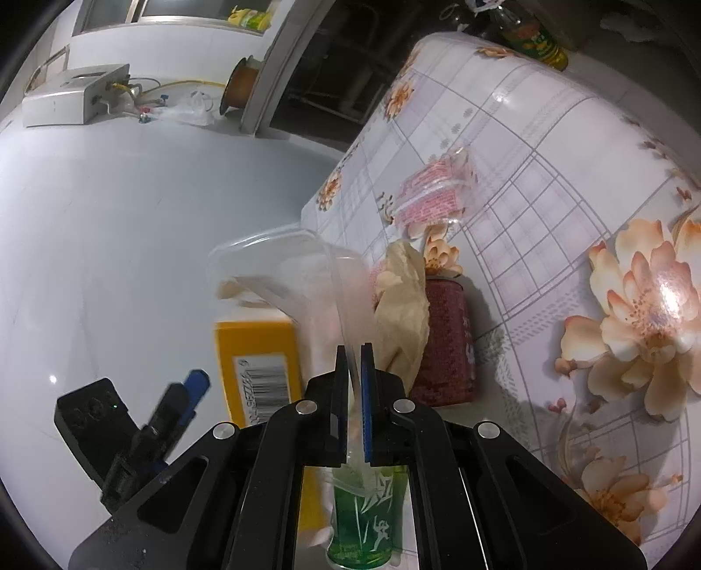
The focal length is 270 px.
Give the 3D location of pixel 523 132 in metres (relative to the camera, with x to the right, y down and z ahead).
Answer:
(0.140, -0.133, 0.168)

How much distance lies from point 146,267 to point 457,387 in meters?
0.600

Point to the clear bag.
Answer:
(302, 281)

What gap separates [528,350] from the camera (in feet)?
0.493

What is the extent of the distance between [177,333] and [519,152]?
1.884ft

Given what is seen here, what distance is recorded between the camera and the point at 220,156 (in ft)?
2.371

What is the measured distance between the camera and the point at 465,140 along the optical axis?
0.234m

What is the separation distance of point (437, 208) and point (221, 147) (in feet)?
2.799

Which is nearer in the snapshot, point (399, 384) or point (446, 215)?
point (399, 384)

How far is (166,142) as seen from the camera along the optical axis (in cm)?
63.0

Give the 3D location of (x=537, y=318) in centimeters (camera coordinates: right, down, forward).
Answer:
(11.8, 1.9, 14.9)

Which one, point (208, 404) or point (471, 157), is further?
point (208, 404)

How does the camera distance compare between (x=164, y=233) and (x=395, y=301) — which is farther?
(x=164, y=233)

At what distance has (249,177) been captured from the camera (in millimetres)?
737

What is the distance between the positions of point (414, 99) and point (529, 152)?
10.24 inches

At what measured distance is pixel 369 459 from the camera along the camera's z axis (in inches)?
2.67

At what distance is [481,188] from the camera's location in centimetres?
21.1

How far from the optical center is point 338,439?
0.070m
